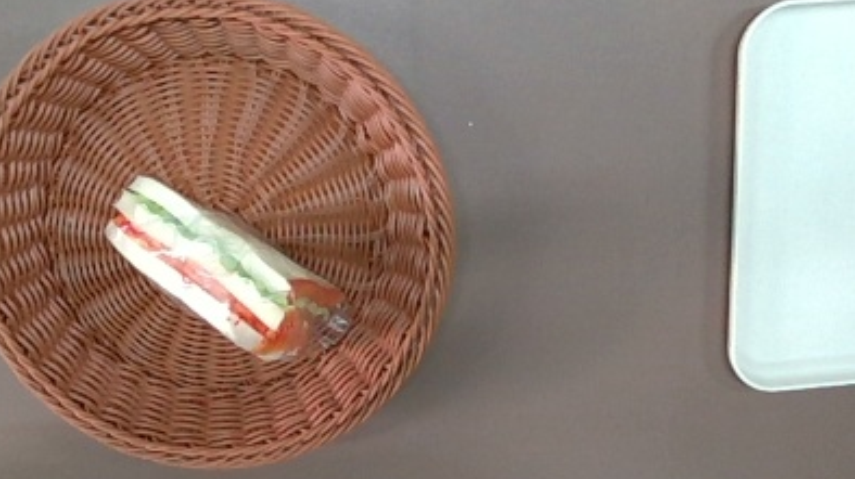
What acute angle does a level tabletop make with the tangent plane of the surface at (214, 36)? about 64°
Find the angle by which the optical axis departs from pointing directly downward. about 13°
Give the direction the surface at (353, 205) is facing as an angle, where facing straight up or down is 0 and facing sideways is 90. about 1°
